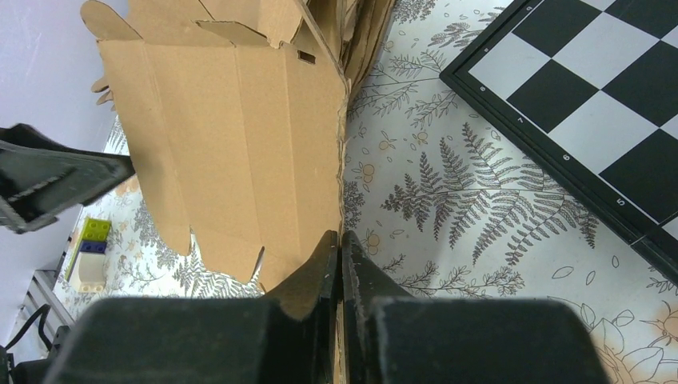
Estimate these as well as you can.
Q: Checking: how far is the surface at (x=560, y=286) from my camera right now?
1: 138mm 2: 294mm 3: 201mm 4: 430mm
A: 3
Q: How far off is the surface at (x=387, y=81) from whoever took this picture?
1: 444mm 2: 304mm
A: 2
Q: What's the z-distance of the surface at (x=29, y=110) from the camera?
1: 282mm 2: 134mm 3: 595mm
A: 3
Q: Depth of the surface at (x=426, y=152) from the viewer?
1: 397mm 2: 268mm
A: 2
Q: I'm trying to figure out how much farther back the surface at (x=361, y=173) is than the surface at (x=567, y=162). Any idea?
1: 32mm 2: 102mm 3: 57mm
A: 2
